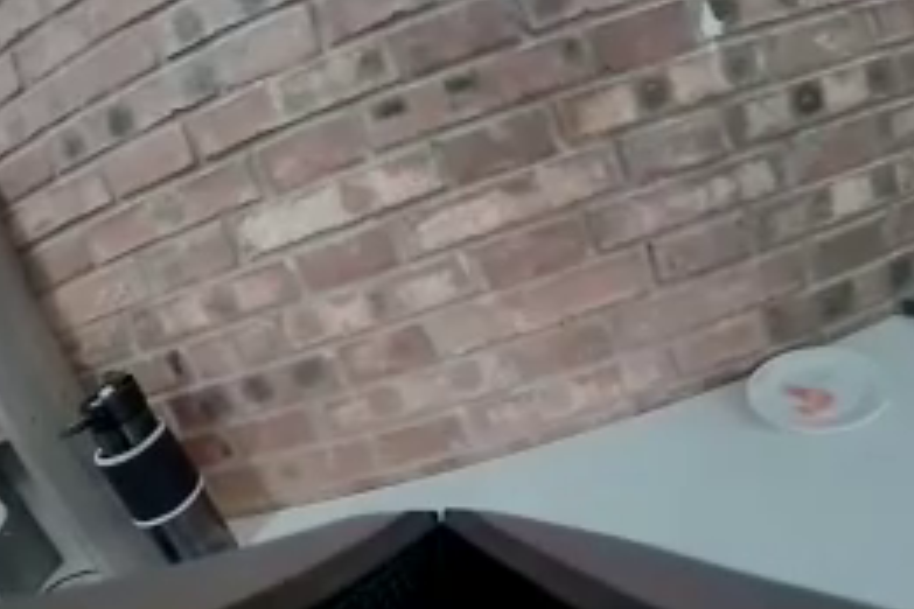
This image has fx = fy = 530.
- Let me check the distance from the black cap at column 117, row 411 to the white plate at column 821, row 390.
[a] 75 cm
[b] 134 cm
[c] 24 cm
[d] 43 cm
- [a] 75 cm
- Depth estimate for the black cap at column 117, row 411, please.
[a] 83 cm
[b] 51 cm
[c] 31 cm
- [b] 51 cm
